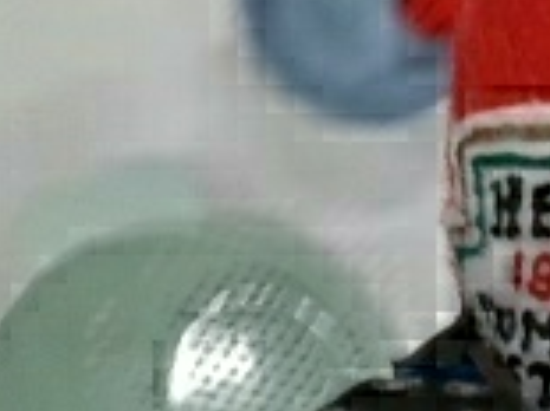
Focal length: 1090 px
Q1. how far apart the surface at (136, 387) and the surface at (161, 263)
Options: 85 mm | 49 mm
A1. 49 mm

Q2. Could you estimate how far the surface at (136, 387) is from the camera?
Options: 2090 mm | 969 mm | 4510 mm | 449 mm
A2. 449 mm

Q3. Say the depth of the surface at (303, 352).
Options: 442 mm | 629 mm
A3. 442 mm

